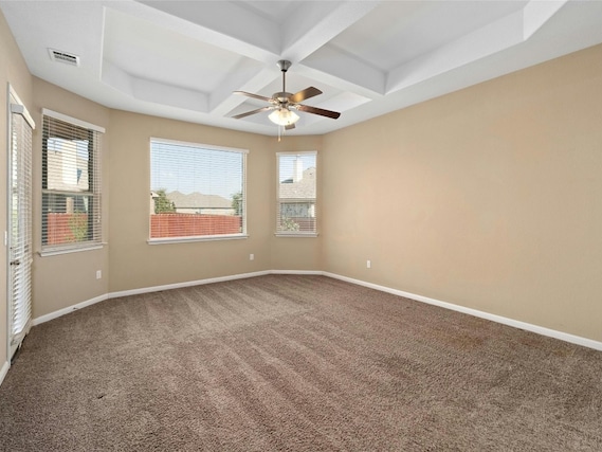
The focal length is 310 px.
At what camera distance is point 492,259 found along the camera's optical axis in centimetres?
356

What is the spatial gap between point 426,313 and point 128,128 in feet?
16.4

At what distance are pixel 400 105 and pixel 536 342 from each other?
339 cm

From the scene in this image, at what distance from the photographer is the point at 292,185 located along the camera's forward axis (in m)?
6.17

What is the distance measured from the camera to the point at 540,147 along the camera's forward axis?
123 inches

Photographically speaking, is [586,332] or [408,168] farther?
[408,168]

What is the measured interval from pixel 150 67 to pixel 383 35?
282 cm

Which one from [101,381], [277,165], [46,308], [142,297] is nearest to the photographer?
[101,381]

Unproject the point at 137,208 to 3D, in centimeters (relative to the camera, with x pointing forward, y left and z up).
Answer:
(485, 253, 28)

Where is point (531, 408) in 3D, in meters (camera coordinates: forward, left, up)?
(1.98, -1.54, -1.21)

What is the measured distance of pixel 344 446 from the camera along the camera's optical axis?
1.69m

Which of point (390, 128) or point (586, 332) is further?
point (390, 128)

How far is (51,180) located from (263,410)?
3745 millimetres

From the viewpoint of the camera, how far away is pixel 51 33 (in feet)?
8.88

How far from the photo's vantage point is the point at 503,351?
9.15 feet

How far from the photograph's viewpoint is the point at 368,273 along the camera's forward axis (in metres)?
5.20

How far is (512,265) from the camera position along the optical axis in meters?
3.38

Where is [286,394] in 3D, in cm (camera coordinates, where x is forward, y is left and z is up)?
(219, 10, -120)

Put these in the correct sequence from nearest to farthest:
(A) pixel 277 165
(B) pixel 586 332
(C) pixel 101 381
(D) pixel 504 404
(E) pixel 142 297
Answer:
(D) pixel 504 404, (C) pixel 101 381, (B) pixel 586 332, (E) pixel 142 297, (A) pixel 277 165

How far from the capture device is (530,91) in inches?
125

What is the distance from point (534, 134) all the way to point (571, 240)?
1.16 meters

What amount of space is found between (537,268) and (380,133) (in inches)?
114
